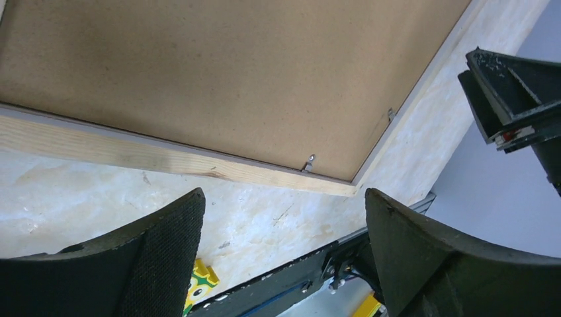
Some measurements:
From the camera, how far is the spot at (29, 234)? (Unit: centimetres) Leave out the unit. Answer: 15.0
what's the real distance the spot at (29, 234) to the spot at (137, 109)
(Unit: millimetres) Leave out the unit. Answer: 89
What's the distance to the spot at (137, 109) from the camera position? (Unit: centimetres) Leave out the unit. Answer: 14.8
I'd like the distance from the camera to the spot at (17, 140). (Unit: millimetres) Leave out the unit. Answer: 115
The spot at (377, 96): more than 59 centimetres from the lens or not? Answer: no
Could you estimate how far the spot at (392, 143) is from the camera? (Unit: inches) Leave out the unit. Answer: 15.0
